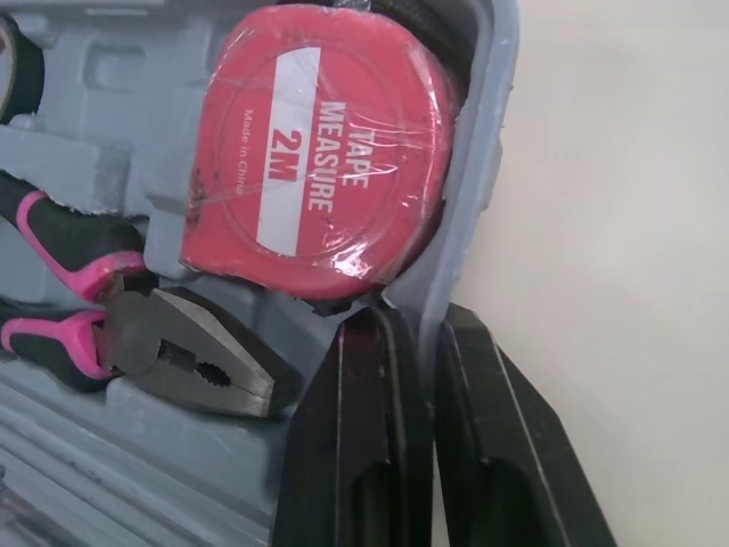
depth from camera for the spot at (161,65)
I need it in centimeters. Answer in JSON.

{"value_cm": 12.7}

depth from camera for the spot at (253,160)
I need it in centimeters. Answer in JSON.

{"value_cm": 8.7}

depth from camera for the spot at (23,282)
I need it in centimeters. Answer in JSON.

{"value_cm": 15.6}

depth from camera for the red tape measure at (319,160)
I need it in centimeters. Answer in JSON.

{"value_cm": 8.3}

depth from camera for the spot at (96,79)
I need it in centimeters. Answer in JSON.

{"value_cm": 14.0}

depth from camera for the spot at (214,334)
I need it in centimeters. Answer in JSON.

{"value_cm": 10.9}

